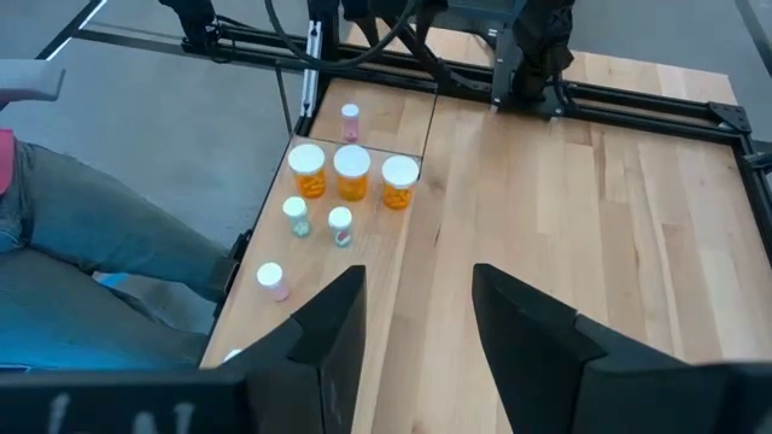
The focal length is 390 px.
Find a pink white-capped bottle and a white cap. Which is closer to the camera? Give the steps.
Pink white-capped bottle: at (350, 110), depth ≈ 60.3 cm
White cap: at (306, 156), depth ≈ 49.2 cm
Comparison: 49.2 < 60.3
Answer: white cap
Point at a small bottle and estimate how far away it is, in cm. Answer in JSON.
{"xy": [339, 221], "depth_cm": 45.3}
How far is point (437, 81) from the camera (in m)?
0.690
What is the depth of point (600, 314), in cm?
51.6
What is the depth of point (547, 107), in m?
0.681
